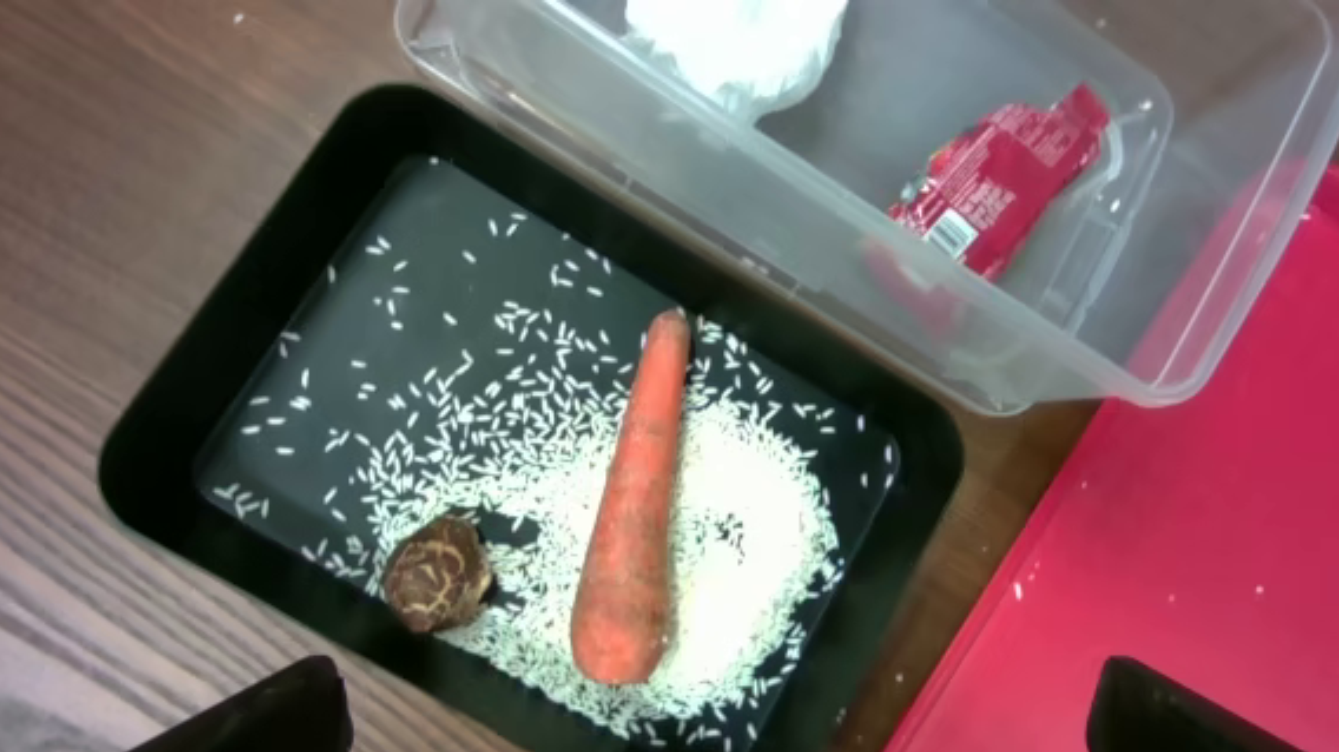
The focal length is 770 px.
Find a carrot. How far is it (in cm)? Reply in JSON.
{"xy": [621, 614], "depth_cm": 27.5}
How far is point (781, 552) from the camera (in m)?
0.322
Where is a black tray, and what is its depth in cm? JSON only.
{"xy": [385, 185], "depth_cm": 31.3}
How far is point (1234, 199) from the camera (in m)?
0.339
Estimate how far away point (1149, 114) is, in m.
0.367
